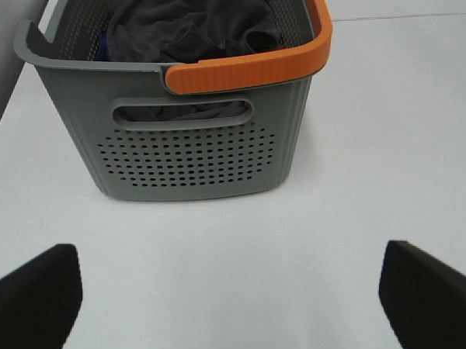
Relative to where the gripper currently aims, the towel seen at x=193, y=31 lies 0.040 m to the left and 0.063 m up.
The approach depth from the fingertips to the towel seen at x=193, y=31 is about 0.401 m.
